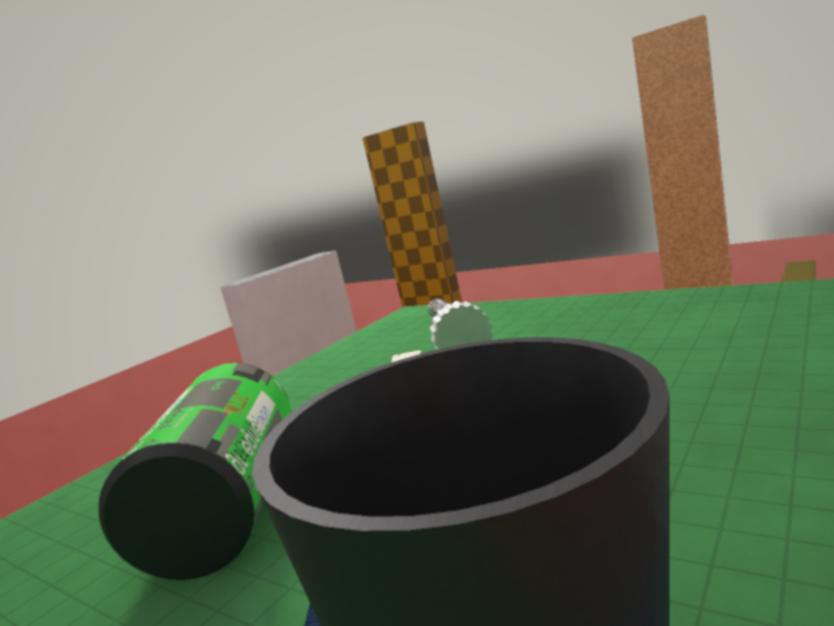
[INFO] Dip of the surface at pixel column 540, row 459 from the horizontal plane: 83 deg
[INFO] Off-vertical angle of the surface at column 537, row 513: 6 deg
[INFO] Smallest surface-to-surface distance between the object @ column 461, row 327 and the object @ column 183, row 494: 13.2 cm
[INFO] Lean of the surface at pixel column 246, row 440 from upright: 27 deg
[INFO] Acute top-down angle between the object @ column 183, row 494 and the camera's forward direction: 1 deg
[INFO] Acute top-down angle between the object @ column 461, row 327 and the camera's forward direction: 6 deg
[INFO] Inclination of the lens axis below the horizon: 13 deg
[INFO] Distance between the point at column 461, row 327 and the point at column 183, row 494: 25.4 cm
